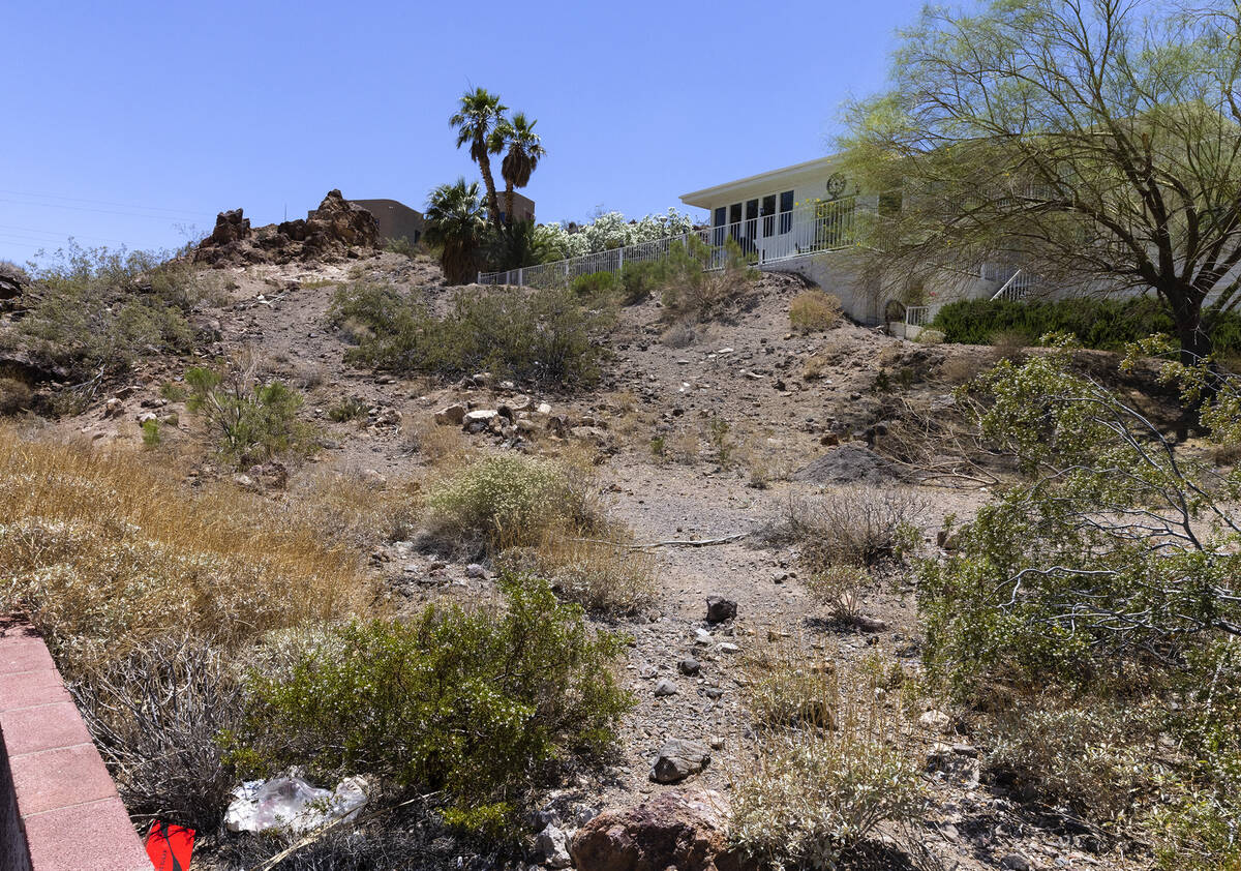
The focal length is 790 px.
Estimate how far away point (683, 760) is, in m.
3.307
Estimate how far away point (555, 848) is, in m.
2.822
